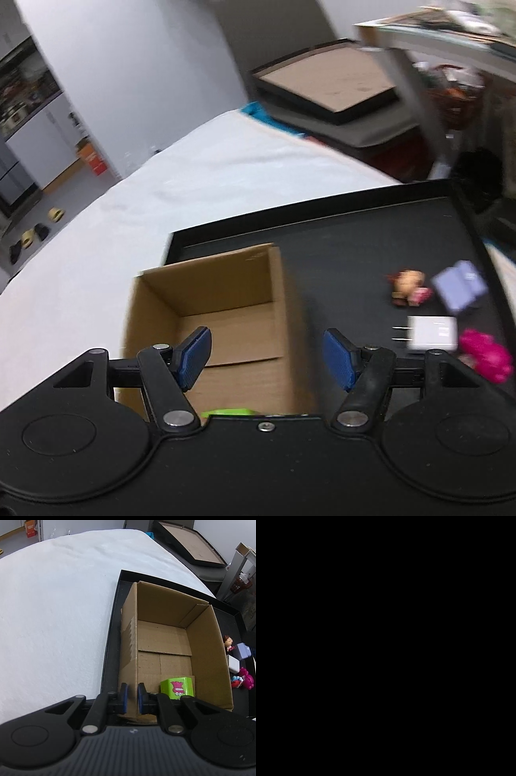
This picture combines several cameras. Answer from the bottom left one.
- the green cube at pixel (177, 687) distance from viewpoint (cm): 20.9
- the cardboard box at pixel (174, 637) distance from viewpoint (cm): 28.0
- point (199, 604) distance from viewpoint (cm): 23.5
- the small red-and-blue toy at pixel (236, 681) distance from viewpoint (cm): 27.2
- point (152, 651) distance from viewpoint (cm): 25.7
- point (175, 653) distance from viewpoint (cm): 26.5
